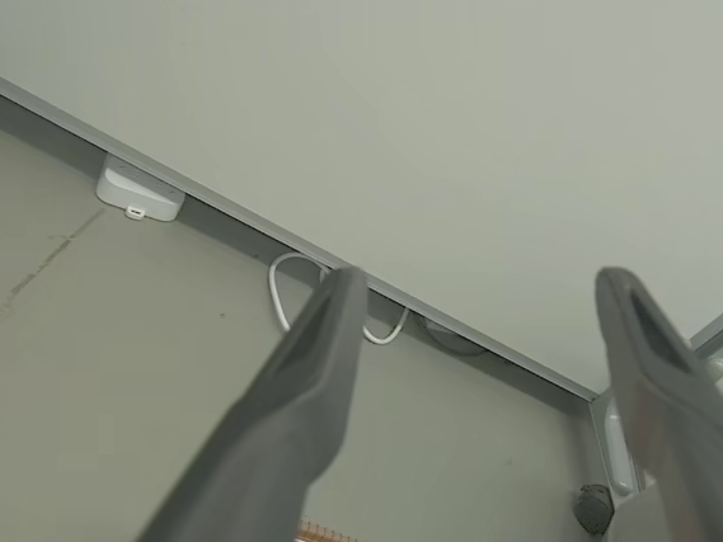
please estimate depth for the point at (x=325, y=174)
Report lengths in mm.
Its depth is about 755 mm.
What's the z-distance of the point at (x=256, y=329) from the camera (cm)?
Roughly 79.3 cm from the viewpoint.
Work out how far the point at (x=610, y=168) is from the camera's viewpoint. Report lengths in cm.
68.2 cm.
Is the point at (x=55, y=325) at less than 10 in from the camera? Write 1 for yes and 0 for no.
0
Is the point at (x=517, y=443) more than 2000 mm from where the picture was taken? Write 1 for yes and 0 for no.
0
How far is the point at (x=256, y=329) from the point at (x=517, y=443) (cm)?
Straight line: 39.7 cm.
